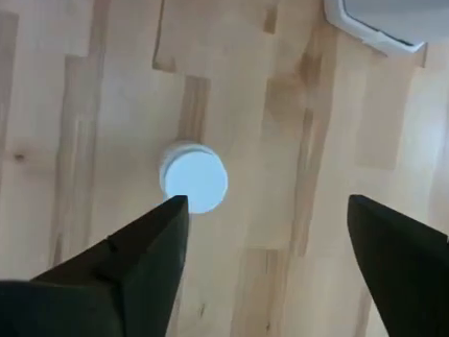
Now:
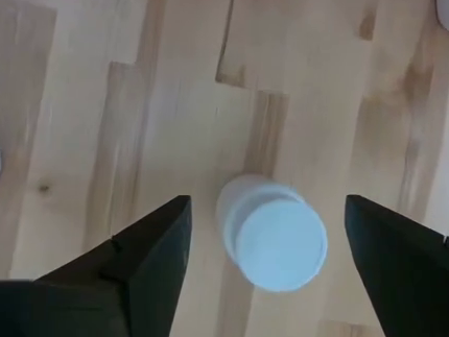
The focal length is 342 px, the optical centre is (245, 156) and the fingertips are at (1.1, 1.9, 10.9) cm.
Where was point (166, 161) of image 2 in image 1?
[117, 131]
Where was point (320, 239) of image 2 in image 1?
[222, 178]
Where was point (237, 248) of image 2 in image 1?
[166, 186]
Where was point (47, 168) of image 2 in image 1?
[21, 141]
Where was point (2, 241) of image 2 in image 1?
out of view
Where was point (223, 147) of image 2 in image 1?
[161, 119]
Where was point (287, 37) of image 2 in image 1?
[208, 32]
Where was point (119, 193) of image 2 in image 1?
[81, 158]
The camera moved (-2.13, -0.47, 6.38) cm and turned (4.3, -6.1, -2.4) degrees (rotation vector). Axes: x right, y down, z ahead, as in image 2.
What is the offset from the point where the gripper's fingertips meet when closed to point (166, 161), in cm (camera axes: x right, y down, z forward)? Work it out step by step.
Match in image 1: (117, 131)
Lens distortion: small
Corrected for the turn = (117, 131) rotated by (-4.3, 6.1, 2.4) degrees = (158, 153)
Shift in x = 158 - 166 = -8 px, too small to triangulate
Estimated depth ≈ 18.8 cm
Right of the camera = (x - centre x) × depth / focal length = (166 - 245) × 18.8 / 342 = -4.3 cm
Down from the camera = (y - centre y) × depth / focal length = (161 - 156) × 18.8 / 342 = 0.3 cm
From the fingertips = (right, down, depth) - fingertips = (-4.3, 0.3, 18.8) - (1.1, 1.9, 10.9) = (-5.4, -1.6, 7.9) cm
Between the fingers? no
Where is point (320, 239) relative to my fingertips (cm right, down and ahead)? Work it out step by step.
Match in image 1: (222, 178)
Lens distortion: small
Corrected for the turn = (222, 178) rotated by (-4.3, 6.1, 2.4) degrees = (257, 204)
Shift in x = 257 - 320 = -63 px
Pixels from centre = 257 - 245 = 12 px
Depth = (focal length × move right - pixels from centre × move ahead) / shift = (342 × (-2.13) - 12 × 6.38) / (-63) = (-728.46 - 76.56) / (-63) = -805.02 / (-63) = 12.8 cm
Right of the camera = (x - centre x) × depth / focal length = (320 - 245) × 12.8 / 342 = 2.8 cm
Down from the camera = (y - centre y) × depth / focal length = (239 - 156) × 12.8 / 342 = 3.1 cm
From the fingertips = (right, down, depth) - fingertips = (2.8, 3.1, 12.8) - (1.1, 1.9, 10.9) = (1.7, 1.2, 1.9) cm
Between the fingers? no
